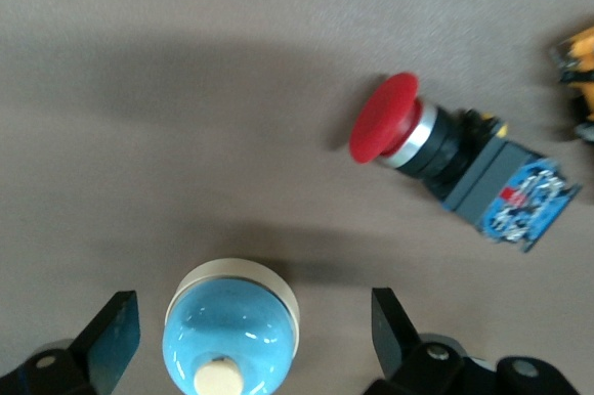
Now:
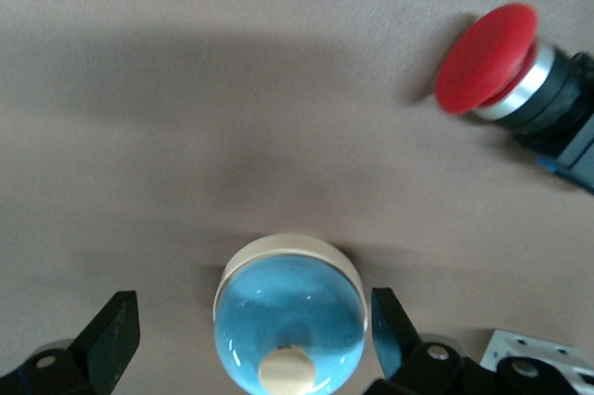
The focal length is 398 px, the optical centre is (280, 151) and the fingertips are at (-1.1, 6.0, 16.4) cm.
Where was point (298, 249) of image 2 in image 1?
[239, 272]
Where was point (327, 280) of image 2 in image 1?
[261, 302]
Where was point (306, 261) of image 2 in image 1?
[245, 284]
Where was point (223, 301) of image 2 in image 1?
[172, 315]
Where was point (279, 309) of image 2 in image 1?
[218, 326]
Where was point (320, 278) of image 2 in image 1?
[255, 300]
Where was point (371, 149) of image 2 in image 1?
[305, 182]
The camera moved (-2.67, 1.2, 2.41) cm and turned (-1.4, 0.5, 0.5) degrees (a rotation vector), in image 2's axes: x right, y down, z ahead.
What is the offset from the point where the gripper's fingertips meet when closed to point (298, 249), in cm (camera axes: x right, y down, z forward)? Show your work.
Match in image 1: (239, 272)
Lens distortion: small
Without the rotation = (239, 272) rotated by (1.4, -0.5, -0.5) degrees = (237, 262)
Shift in x = 237 - 298 = -61 px
Pixels from centre = 237 - 280 = -43 px
Depth = (focal length * move right - pixels from centre * move ahead) / shift = (398 * (-2.67) - (-43) * 2.41) / (-61) = (-1062.66 - (-103.63)) / (-61) = -959.03 / (-61) = 15.7 cm
Right of the camera = (x - centre x) * depth / focal length = (298 - 280) * 15.7 / 398 = 0.7 cm
Down from the camera = (y - centre y) * depth / focal length = (249 - 151) * 15.7 / 398 = 3.9 cm
From the fingertips = (right, down, depth) - fingertips = (0.7, 3.9, 15.7) - (-1.1, 6.0, 16.4) = (1.8, -2.1, -0.7) cm
Between the fingers? no
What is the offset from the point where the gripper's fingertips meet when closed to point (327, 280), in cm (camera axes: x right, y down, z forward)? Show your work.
Match in image 1: (261, 302)
Lens distortion: small
Without the rotation = (261, 302) rotated by (1.4, -0.5, -0.5) degrees = (259, 291)
Shift in x = 259 - 327 = -68 px
Pixels from centre = 259 - 280 = -21 px
Depth = (focal length * move right - pixels from centre * move ahead) / shift = (398 * (-2.67) - (-21) * 2.41) / (-68) = (-1062.66 - (-50.61)) / (-68) = -1012.05 / (-68) = 14.9 cm
Right of the camera = (x - centre x) * depth / focal length = (327 - 280) * 14.9 / 398 = 1.8 cm
Down from the camera = (y - centre y) * depth / focal length = (280 - 151) * 14.9 / 398 = 4.8 cm
From the fingertips = (right, down, depth) - fingertips = (1.8, 4.8, 14.9) - (-1.1, 6.0, 16.4) = (2.9, -1.2, -1.5) cm
Between the fingers? maybe
